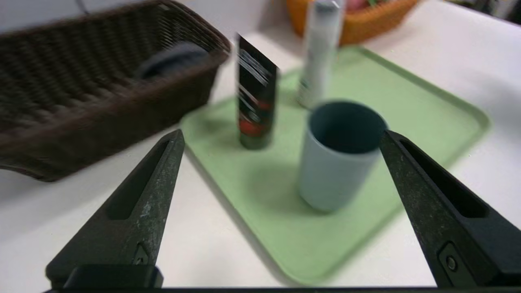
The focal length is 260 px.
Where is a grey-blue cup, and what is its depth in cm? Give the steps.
Pixel: (346, 127)
Endpoints: (325, 211), (352, 102)
Apparent span = sqrt((352 - 325)^2 + (211 - 102)^2) = 112 px
True span: about 11.8 cm
Depth = focal length * true span / apparent span = 260 * 11.8 / 112 = 27.4 cm
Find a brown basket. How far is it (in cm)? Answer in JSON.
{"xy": [80, 111], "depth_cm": 24.0}
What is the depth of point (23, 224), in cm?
27.2
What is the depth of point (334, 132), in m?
0.272
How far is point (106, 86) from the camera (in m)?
0.404
